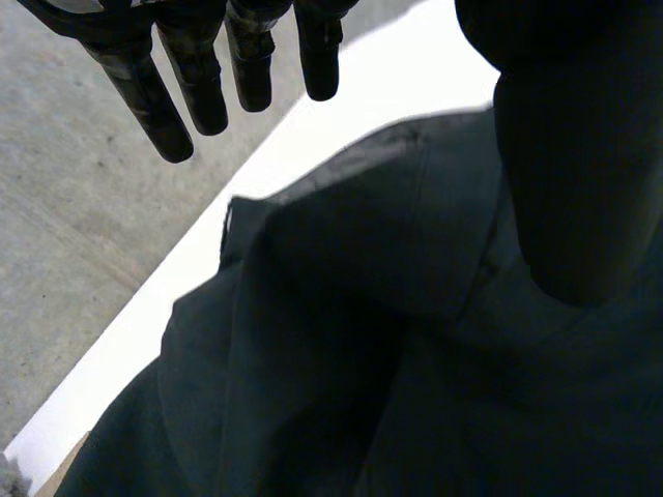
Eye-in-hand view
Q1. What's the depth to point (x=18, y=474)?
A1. 42.8 centimeters

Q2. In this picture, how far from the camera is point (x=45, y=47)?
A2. 51.1 centimeters

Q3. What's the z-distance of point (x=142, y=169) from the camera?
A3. 59.4 centimeters

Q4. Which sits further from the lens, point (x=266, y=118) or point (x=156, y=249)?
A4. Point (x=266, y=118)

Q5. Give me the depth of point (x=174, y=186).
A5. 62.7 centimeters

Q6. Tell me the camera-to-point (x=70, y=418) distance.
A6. 45.1 centimeters

